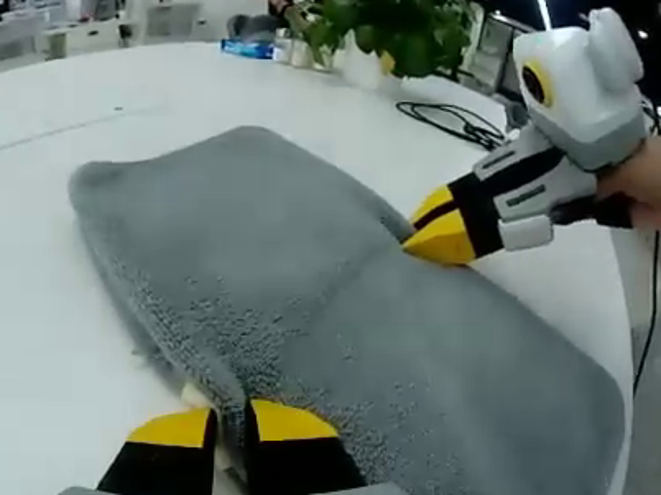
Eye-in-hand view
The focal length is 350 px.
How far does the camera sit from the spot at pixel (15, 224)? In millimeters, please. 157 mm.
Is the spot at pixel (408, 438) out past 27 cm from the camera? No.
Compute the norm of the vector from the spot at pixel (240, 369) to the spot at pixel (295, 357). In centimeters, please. 2.2 cm.
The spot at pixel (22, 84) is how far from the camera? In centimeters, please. 40.5 cm.
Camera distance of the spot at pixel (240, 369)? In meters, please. 0.120 m.
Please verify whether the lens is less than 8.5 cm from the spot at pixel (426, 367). No.
